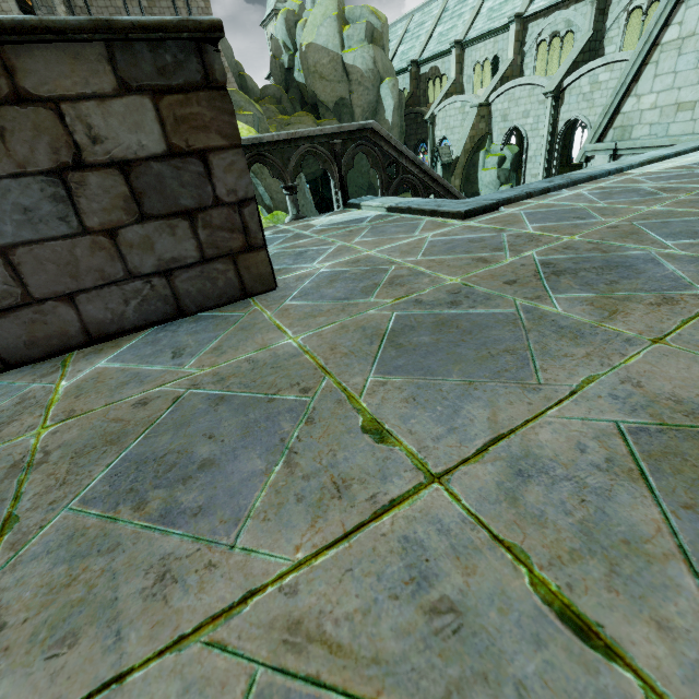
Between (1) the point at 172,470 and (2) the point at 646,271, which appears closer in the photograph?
(1) the point at 172,470

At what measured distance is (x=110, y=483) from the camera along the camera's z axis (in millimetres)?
1207

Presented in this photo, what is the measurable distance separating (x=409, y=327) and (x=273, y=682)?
152 cm

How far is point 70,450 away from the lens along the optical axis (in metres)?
1.39

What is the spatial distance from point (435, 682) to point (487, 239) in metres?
3.20

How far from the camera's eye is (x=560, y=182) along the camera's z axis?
4836mm

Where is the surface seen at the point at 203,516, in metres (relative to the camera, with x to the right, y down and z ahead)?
(-0.43, 0.50, 1.04)

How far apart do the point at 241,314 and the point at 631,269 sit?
2.52 m

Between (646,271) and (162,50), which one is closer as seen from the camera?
(162,50)

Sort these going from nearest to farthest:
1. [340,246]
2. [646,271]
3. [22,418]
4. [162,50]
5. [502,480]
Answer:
[502,480]
[22,418]
[162,50]
[646,271]
[340,246]

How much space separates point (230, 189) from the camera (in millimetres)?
2363

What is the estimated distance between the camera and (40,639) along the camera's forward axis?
809 millimetres

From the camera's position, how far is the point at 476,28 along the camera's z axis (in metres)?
29.7

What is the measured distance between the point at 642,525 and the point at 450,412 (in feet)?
1.92

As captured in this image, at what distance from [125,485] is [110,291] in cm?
155

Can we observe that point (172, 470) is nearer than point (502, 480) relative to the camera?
No

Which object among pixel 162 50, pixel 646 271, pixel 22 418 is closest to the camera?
pixel 22 418

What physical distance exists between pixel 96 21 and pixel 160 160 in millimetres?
628

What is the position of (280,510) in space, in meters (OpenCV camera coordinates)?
(-0.20, 0.47, 1.02)

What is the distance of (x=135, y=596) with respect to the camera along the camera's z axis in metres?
0.86

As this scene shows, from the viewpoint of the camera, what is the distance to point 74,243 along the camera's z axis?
6.75ft

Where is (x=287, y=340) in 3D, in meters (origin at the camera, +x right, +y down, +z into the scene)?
(-0.35, -0.05, 1.98)

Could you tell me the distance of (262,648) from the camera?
28.9 inches
